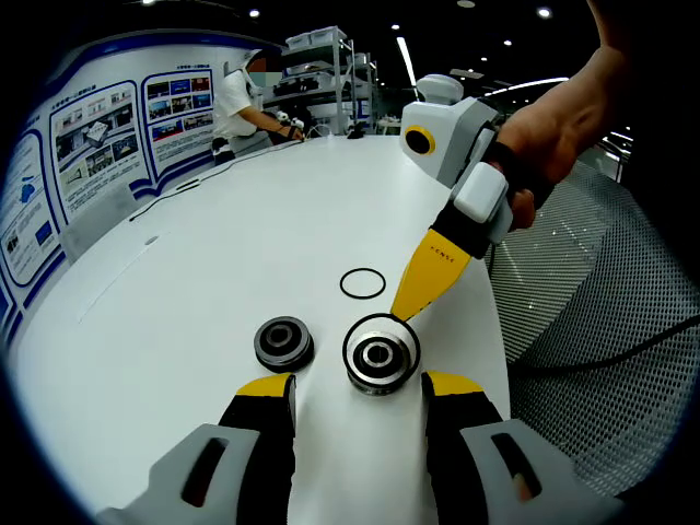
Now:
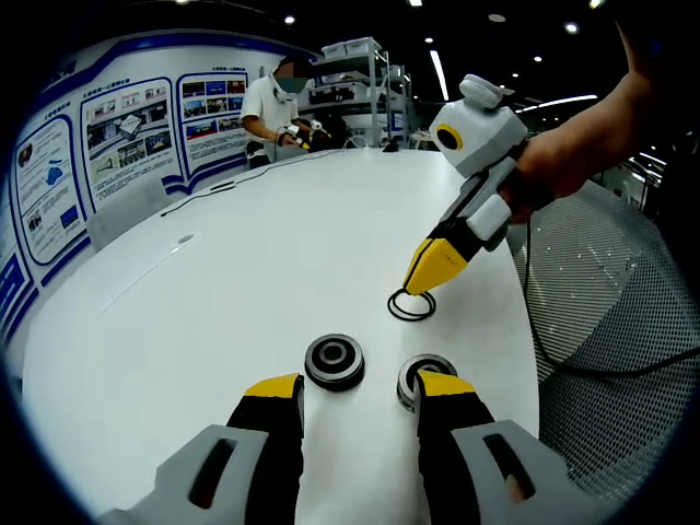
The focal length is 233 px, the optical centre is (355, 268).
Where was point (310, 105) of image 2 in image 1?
[274, 97]
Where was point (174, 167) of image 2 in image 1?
[141, 171]
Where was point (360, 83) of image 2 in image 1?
[325, 72]
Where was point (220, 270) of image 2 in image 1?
[188, 271]
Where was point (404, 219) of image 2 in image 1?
[370, 203]
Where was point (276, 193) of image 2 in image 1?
[241, 187]
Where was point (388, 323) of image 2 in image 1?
[359, 309]
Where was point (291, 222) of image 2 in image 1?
[256, 215]
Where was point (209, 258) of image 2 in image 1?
[177, 260]
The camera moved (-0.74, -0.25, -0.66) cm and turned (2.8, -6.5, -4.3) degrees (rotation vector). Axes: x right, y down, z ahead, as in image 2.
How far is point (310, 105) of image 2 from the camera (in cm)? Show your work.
Same point in image 1: (274, 97)
Lens distortion: too large to triangulate
Estimated depth ≈ 205.9 cm
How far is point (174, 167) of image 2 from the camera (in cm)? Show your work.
Same point in image 1: (141, 171)
Lens distortion: too large to triangulate
Estimated depth ≈ 152.5 cm
